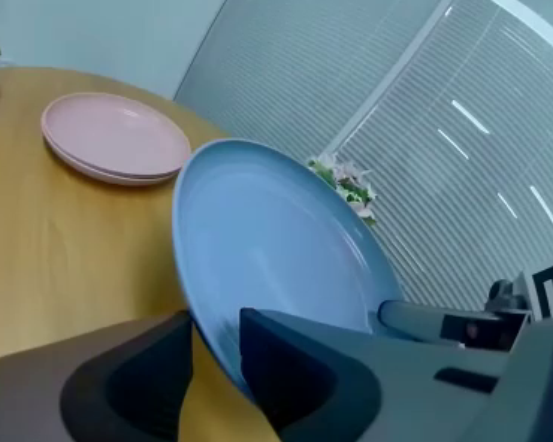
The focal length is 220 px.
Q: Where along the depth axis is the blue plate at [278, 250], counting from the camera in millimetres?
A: ~173 millimeters
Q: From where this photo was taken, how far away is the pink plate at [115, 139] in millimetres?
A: ~310 millimeters
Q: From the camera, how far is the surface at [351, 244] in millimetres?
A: ~239 millimeters
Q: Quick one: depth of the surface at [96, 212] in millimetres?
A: ~218 millimeters
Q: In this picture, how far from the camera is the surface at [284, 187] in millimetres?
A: ~210 millimeters
